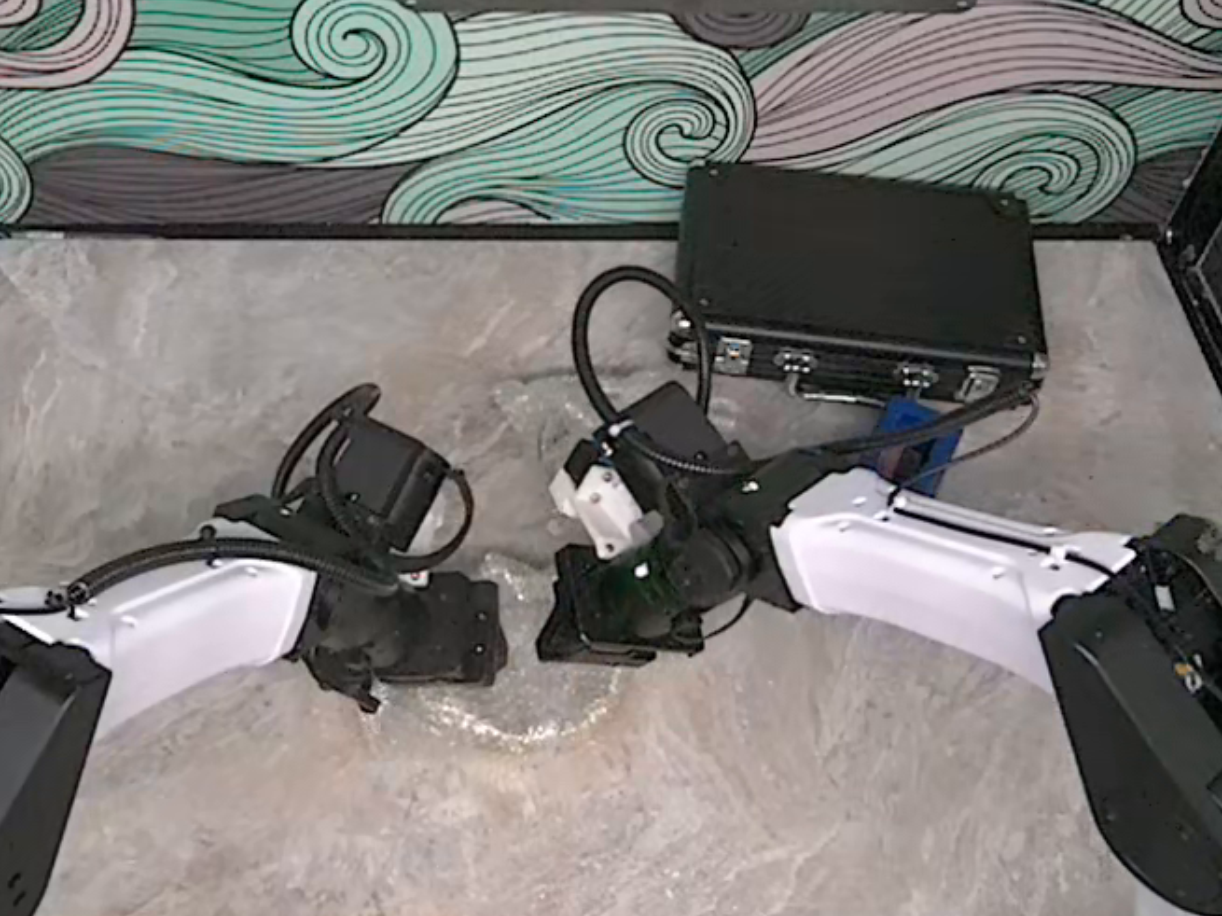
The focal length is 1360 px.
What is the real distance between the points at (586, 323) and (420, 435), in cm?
30.7
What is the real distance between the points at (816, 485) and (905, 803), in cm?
32.9
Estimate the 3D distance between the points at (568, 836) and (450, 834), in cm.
7.7
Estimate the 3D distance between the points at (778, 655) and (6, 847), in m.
0.63
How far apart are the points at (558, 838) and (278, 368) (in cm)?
45.6
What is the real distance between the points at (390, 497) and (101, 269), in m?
0.56
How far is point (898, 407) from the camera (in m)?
1.08
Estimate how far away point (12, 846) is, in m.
0.48
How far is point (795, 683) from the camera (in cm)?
95.3
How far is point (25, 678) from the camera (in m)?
0.48
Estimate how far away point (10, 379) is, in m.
1.14
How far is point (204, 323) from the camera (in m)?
1.19
